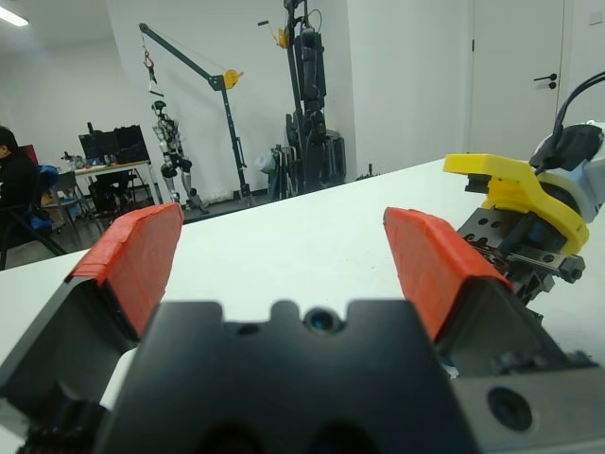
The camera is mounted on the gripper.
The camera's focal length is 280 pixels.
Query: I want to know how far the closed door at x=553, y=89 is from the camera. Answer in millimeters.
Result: 1775 mm
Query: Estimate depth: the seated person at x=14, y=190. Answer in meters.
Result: 2.114 m
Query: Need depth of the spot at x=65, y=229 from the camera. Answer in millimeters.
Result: 3067 mm
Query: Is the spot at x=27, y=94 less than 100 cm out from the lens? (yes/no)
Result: no
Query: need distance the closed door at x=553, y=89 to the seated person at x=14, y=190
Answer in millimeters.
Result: 3841 mm
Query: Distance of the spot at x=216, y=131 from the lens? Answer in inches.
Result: 117.8 in
